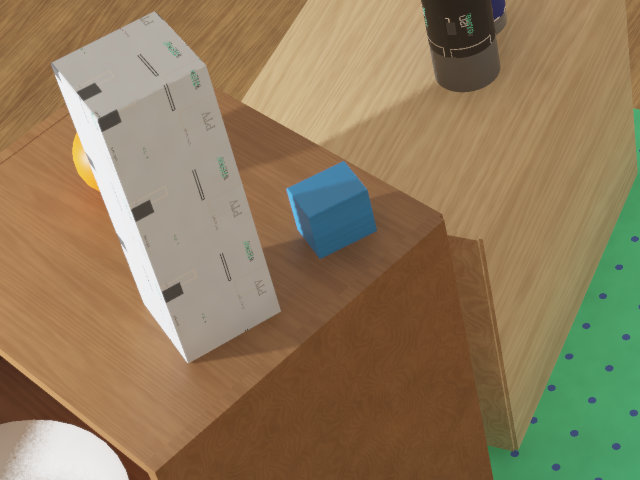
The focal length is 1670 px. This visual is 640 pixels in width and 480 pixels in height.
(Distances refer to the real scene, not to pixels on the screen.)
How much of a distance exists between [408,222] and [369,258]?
40 millimetres

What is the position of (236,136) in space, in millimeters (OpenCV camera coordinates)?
(-61, -76, 1230)

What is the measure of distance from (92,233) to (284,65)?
0.433 metres

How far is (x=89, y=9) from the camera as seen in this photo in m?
3.471

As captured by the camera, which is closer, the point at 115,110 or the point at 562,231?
the point at 115,110

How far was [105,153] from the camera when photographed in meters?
0.962

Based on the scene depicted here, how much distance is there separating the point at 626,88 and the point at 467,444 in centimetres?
54.3

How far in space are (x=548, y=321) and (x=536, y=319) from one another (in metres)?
0.040

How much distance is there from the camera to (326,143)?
148.0 centimetres

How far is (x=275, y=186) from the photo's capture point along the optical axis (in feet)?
3.887

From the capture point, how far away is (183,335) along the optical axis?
1.065 m

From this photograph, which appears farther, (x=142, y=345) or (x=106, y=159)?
(x=142, y=345)

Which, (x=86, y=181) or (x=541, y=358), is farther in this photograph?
(x=541, y=358)

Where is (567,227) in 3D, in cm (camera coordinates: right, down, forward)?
(23.4, -1.2, 158.1)

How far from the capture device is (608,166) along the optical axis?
5.496ft

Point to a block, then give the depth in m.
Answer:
(332, 209), 1.103 m

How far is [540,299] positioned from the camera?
1542mm

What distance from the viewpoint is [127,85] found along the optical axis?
0.949m
